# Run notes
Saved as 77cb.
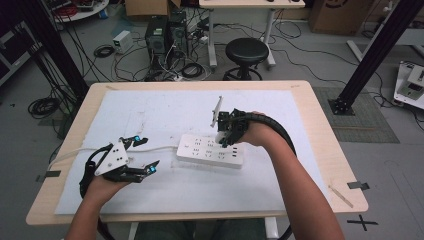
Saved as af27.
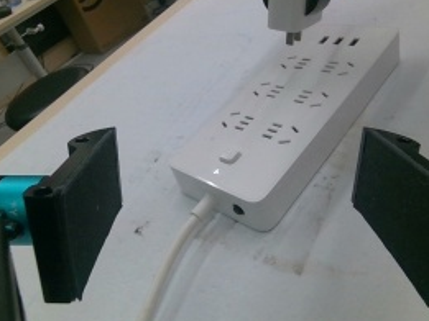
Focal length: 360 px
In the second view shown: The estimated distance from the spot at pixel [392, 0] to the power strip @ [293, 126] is 265 mm.
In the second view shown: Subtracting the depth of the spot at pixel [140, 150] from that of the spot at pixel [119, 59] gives 196 mm.
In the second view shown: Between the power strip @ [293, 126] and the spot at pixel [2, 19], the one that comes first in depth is the power strip @ [293, 126].
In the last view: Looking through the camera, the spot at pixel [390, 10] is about 385 mm away.
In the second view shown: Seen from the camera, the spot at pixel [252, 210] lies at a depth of 216 mm.
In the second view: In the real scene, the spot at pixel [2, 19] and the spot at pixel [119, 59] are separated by 1048 mm, point to point.
